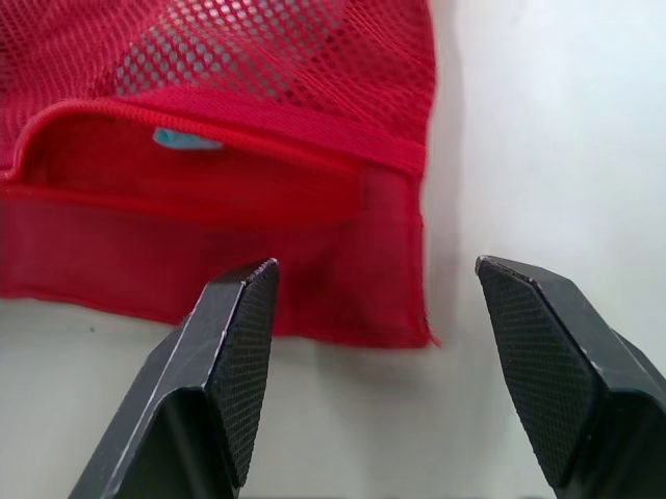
Query: Find the distance between point (418,76) and the camera. Use inches. Round it. Leave out the unit.
Result: 5
Query: From the camera, how far is point (496,311)? Use inches. Round it. Leave out the unit.
Result: 4
Query: I'd like to know which is nearer the camera: point (232,336) or point (413,352).
Result: point (232,336)
Query: What is the Euclidean distance between point (418,76) and point (450,453)? Use inches. Round it. Leave out the unit.
Result: 4
